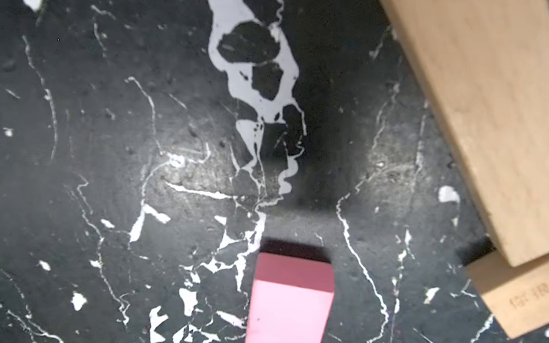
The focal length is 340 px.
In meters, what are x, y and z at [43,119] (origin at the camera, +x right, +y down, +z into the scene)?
(-0.076, -0.016, 0.113)

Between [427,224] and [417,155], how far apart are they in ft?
0.085

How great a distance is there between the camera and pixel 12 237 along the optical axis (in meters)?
0.134

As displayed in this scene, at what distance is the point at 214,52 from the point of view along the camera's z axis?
0.100 m

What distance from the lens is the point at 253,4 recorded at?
94 millimetres

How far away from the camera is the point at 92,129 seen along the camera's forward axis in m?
0.113

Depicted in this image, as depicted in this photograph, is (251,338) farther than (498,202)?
Yes

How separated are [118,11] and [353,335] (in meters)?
0.141

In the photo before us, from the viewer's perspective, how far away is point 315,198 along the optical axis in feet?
0.385

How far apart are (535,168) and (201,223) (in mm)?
107

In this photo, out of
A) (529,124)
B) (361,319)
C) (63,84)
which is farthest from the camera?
(361,319)

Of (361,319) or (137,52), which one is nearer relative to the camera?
(137,52)

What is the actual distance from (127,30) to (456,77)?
0.091 meters

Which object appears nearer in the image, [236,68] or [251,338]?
[236,68]

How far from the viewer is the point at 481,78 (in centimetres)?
8.4

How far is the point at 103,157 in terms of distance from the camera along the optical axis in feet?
0.384

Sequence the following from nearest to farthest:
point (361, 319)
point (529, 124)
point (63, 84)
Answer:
point (529, 124)
point (63, 84)
point (361, 319)

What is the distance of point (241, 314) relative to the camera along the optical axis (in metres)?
0.142

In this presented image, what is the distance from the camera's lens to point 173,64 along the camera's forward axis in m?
0.103

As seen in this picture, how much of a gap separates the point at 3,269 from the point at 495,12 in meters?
0.190

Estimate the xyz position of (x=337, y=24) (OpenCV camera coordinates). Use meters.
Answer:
(0.018, -0.038, 0.095)

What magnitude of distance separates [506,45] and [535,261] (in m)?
0.068

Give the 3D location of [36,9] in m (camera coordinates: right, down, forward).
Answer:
(-0.068, -0.043, 0.099)
